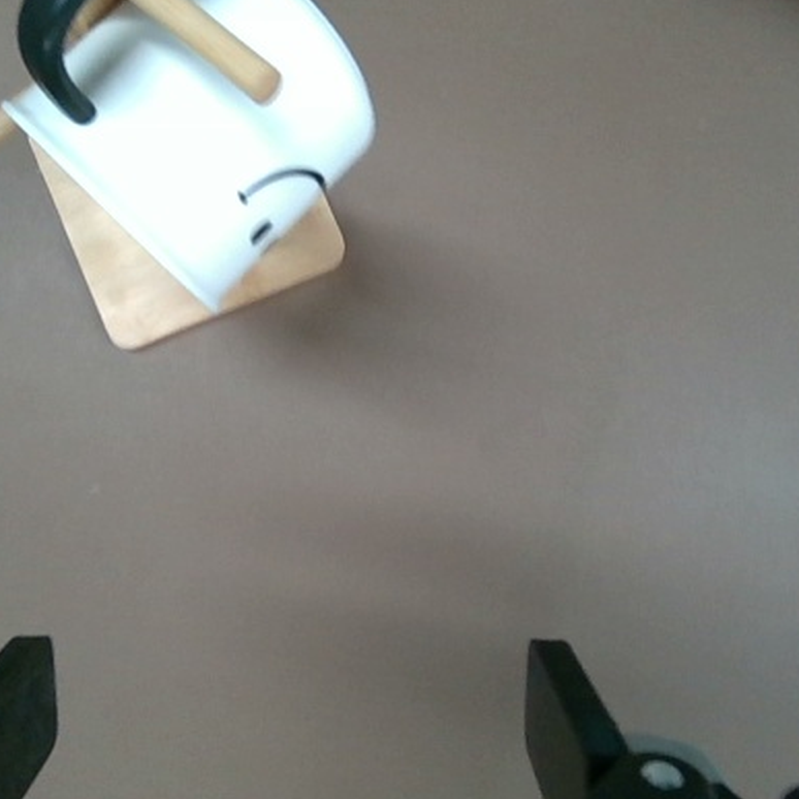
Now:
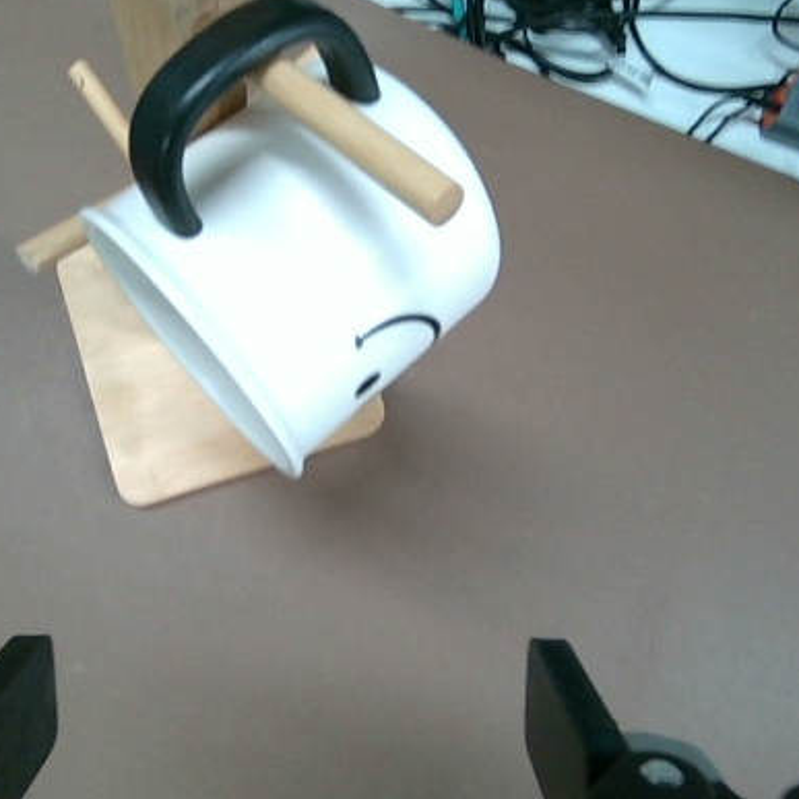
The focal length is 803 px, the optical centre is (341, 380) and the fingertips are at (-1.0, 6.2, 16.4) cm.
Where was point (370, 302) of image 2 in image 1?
[251, 161]
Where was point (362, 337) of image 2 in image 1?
[246, 193]
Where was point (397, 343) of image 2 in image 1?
[282, 195]
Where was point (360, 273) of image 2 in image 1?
[238, 137]
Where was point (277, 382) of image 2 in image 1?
[176, 239]
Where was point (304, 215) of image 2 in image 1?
[182, 92]
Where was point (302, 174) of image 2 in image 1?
[177, 56]
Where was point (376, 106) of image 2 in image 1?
out of view
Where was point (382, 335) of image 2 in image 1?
[266, 190]
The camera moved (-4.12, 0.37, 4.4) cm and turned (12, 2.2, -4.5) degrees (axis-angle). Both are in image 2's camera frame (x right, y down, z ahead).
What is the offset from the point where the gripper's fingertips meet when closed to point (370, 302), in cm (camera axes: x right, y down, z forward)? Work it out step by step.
In image 1: (251, 161)
Lens distortion: small
Corrected for the turn = (251, 161) rotated by (-12, -2.2, 4.5) degrees = (234, 326)
Parallax in x = 234 - 370 = -136 px
Pixels from centre = 234 - 341 = -107 px
Depth = (focal length * move right - pixels from centre * move ahead) / parallax = (803 * (-4.12) - (-107) * 4.4) / (-136) = (-3308.36 - (-470.8)) / (-136) = -2837.56 / (-136) = 20.9 cm
Right of the camera = (x - centre x) * depth / focal length = (370 - 341) * 20.9 / 803 = 0.8 cm
Down from the camera = (y - centre y) * depth / focal length = (302 - 380) * 20.9 / 803 = -2.0 cm
Offset = (right, down, depth) - fingertips = (0.8, -2.0, 20.9) - (-1.0, 6.2, 16.4) = (1.8, -8.2, 4.5) cm
Between the fingers? no
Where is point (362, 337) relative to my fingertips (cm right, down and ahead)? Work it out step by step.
In image 1: (246, 193)
Lens distortion: small
Corrected for the turn = (246, 193) rotated by (-12, -2.2, 4.5) degrees = (226, 356)
Parallax in x = 226 - 362 = -136 px
Pixels from centre = 226 - 341 = -115 px
Depth = (focal length * move right - pixels from centre * move ahead) / parallax = (803 * (-4.12) - (-115) * 4.4) / (-136) = (-3308.36 - (-506)) / (-136) = -2802.36 / (-136) = 20.6 cm
Right of the camera = (x - centre x) * depth / focal length = (362 - 341) * 20.6 / 803 = 0.5 cm
Down from the camera = (y - centre y) * depth / focal length = (337 - 380) * 20.6 / 803 = -1.1 cm
Offset = (right, down, depth) - fingertips = (0.5, -1.1, 20.6) - (-1.0, 6.2, 16.4) = (1.5, -7.3, 4.2) cm
Between the fingers? no
